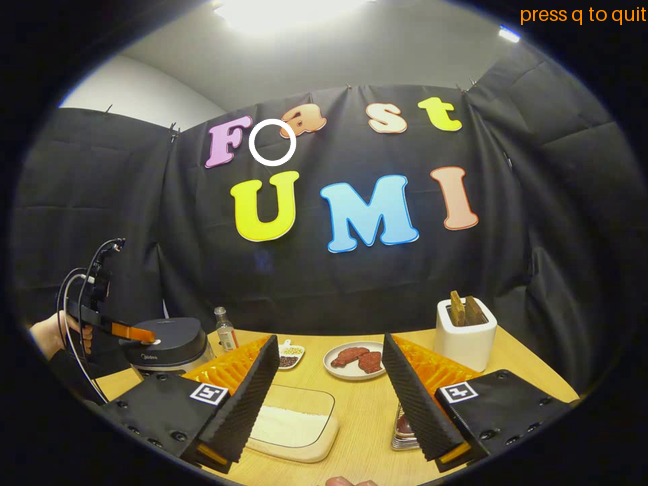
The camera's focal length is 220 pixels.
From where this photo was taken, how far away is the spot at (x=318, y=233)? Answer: 86.0cm
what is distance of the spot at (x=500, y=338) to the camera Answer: 43.3cm
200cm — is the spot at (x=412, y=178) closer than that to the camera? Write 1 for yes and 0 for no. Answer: 1
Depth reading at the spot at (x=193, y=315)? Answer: 85.4cm
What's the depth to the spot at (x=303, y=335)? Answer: 85.4cm
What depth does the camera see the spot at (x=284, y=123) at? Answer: 90.3cm
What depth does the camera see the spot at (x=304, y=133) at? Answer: 88.9cm
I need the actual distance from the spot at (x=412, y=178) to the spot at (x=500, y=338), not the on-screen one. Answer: 77.3cm
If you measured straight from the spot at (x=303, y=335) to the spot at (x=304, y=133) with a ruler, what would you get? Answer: 102.9cm
